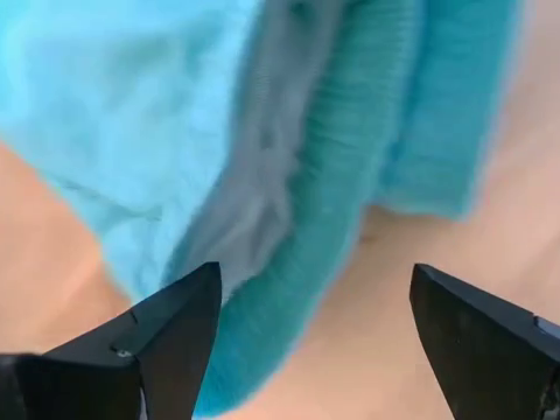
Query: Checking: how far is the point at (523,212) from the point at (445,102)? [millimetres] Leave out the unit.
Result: 52
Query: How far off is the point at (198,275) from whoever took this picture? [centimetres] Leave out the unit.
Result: 9.2
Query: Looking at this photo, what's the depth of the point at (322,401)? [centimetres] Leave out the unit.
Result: 15.8
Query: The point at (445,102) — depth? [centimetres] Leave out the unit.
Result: 14.8
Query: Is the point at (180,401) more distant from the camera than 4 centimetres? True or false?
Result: true
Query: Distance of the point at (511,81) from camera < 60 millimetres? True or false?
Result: false
